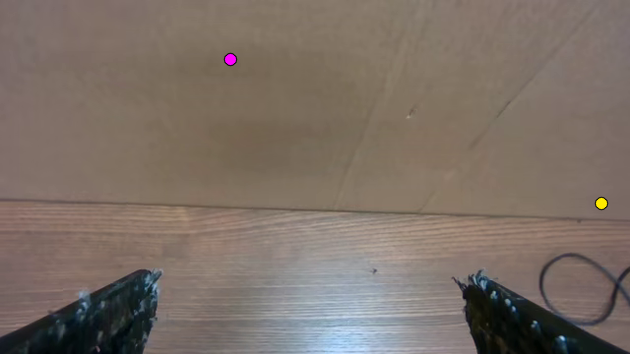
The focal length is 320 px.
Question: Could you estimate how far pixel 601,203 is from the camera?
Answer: 52.5 cm

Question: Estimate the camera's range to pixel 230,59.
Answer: 28.3 cm

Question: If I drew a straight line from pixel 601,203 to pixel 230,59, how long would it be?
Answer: 61.9 cm

